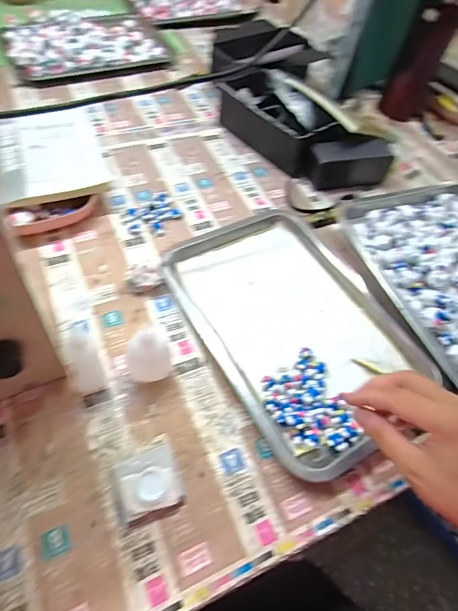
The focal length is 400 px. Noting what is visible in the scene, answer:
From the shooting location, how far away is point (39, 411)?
1.241 feet

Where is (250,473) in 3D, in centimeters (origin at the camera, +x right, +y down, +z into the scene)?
(1.9, 15.1, 36.9)

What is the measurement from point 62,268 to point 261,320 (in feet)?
0.813

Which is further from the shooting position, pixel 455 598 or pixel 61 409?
pixel 455 598

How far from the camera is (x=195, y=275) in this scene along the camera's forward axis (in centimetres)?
48.7

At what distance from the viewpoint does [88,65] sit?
0.743m

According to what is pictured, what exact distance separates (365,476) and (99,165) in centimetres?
49.4

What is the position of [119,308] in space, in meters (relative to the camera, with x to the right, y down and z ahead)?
(-0.125, 0.003, 0.455)

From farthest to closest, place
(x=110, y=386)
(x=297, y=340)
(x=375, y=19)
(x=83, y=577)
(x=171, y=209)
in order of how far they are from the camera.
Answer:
(x=375, y=19) > (x=171, y=209) > (x=297, y=340) > (x=110, y=386) > (x=83, y=577)

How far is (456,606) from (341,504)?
841 mm

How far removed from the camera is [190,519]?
0.342 metres

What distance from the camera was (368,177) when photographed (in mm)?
634

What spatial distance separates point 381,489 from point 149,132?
24.09 inches

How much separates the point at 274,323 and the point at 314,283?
0.261 feet

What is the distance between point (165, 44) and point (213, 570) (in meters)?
0.927

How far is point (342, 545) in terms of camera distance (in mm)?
964

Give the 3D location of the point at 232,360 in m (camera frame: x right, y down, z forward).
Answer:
(0.004, 0.057, 0.417)

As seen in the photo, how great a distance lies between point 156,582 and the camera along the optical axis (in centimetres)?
31.6

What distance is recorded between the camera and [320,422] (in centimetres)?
39.4

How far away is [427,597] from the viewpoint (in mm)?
932

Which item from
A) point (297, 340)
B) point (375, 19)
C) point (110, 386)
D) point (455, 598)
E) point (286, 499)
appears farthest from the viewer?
point (455, 598)

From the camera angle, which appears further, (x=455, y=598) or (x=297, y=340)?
(x=455, y=598)

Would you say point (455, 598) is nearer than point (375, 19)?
No
